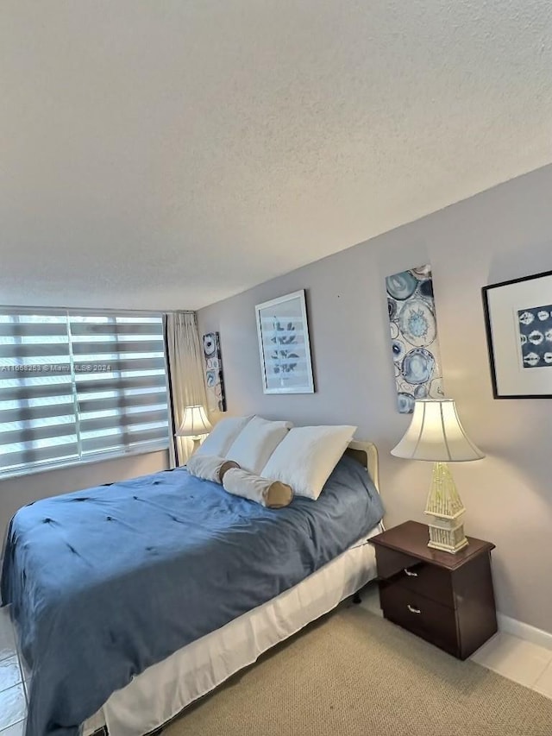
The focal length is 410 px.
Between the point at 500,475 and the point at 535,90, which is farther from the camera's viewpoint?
the point at 500,475

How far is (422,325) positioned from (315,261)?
107 centimetres

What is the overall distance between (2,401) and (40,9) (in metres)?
3.58

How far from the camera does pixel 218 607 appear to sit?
183 cm

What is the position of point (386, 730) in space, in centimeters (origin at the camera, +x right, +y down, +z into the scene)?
(44, 143, 163)

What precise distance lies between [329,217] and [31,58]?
1558 millimetres

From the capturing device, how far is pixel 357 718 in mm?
1701

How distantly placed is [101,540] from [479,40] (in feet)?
8.15

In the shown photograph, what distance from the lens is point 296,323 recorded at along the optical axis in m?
3.34

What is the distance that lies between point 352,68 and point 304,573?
2.17 metres

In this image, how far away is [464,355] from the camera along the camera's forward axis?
2.27m

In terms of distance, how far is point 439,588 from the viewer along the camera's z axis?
201 cm

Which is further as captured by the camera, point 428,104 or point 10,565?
point 10,565

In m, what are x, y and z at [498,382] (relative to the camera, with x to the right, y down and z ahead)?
(1.15, 0.08, 2.12)

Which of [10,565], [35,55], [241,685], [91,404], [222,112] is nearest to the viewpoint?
[35,55]

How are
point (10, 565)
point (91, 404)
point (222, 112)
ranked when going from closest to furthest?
1. point (222, 112)
2. point (10, 565)
3. point (91, 404)

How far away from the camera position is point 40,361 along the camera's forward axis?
3938mm

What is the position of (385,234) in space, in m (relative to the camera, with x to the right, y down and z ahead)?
(0.70, -0.86, 2.65)

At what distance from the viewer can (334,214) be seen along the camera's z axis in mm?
2275

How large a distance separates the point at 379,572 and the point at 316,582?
1.25 ft

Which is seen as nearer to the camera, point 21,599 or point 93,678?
point 93,678

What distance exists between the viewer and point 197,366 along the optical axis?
4.74 meters

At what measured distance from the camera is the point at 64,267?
9.08 feet
